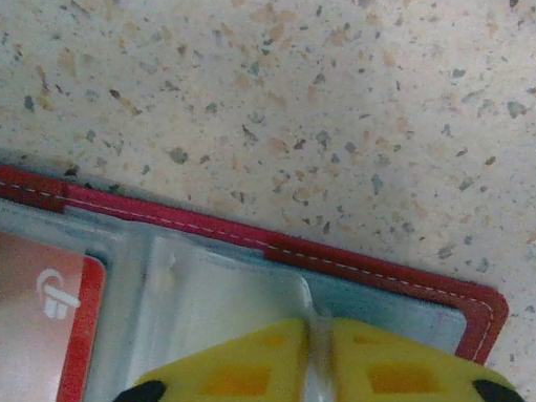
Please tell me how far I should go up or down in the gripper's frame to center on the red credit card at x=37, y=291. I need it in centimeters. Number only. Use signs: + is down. -1.7
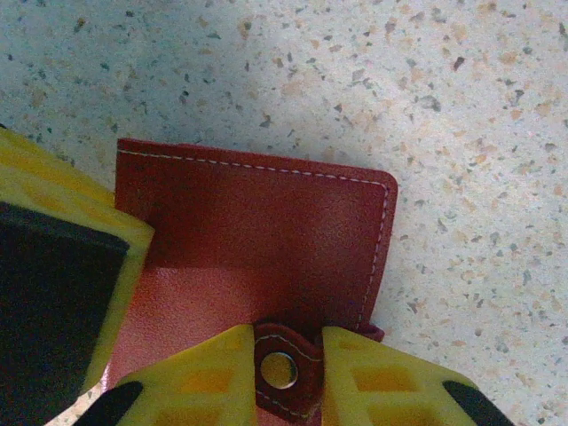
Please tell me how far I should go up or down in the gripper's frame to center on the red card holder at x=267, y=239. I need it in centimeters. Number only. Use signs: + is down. -2.8
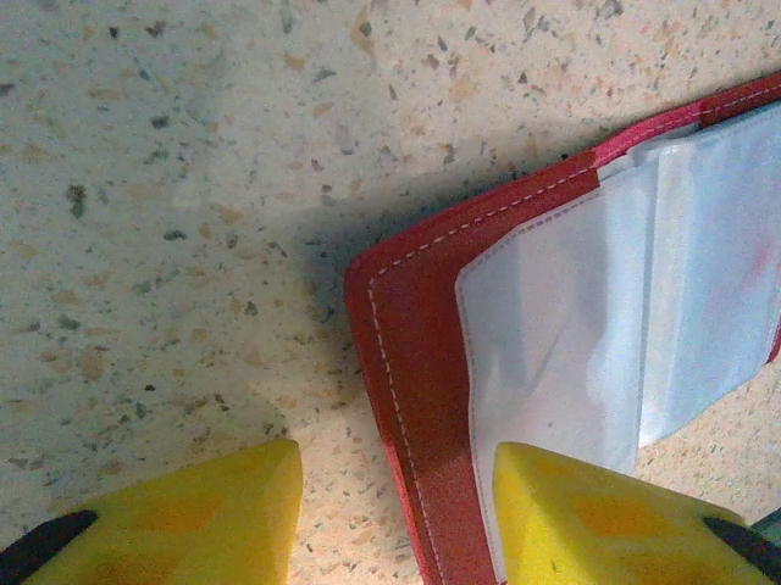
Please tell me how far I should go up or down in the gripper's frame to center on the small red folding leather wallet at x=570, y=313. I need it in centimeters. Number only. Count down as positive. -2.1
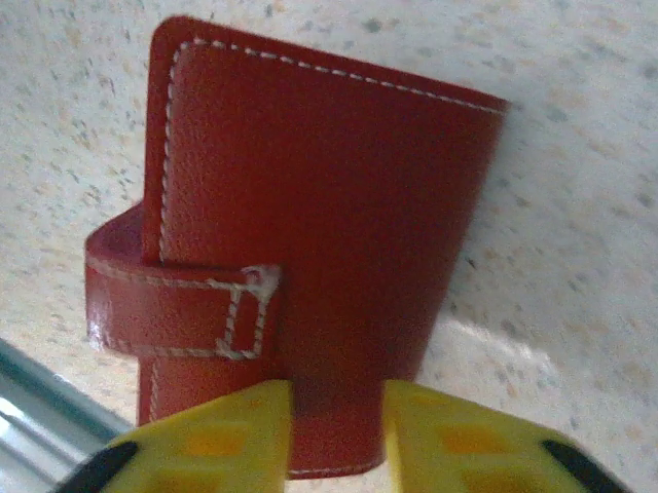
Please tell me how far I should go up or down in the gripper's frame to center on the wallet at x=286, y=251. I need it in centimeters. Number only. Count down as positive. -3.8
